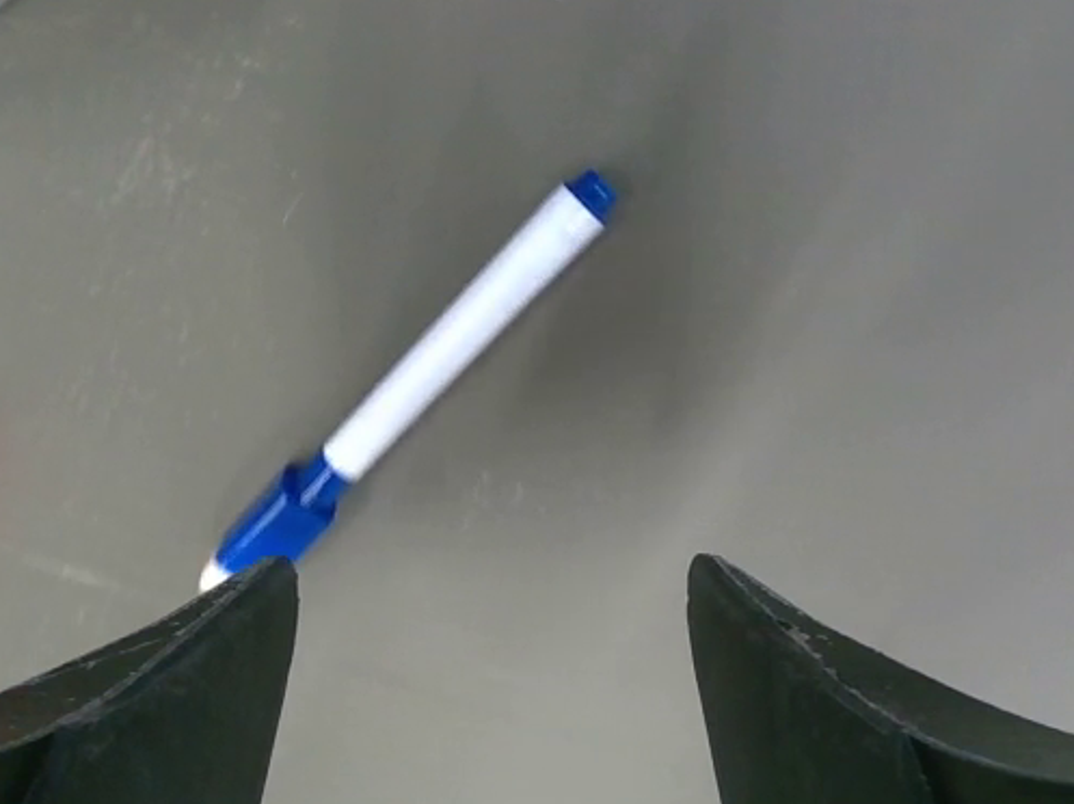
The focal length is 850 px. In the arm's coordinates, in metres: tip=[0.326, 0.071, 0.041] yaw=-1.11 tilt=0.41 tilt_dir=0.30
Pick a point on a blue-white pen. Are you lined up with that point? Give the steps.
Blue-white pen: pixel (292, 511)
Where the gripper would land: (483, 490)
Error right in the image ≈ -0.037 m
Error up in the image ≈ 0.002 m
Image right, in the arm's axes = (cos(yaw), sin(yaw)) = (cos(-1.11), sin(-1.11)) = (0.445, -0.896)
Image up, in the arm's axes = (-sin(yaw), cos(yaw)) = (0.896, 0.445)
Move = error right × image right + error up × image up = -0.037 × (0.445, -0.896) + 0.002 × (0.896, 0.445) = (-0.015, 0.034) m
Target = tip + move = (0.326, 0.071) + (-0.015, 0.034) = (0.311, 0.105) m
Distance to move = √((-0.015)² + 0.034²) = 0.037 m
Lined up (within 0.02 m)? 0.037 ≥ 0.02, so no
